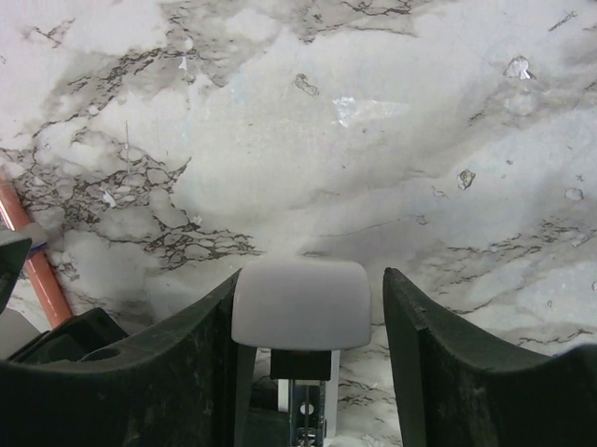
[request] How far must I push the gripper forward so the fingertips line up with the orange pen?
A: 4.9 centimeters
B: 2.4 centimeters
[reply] A
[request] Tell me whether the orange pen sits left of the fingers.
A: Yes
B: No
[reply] A
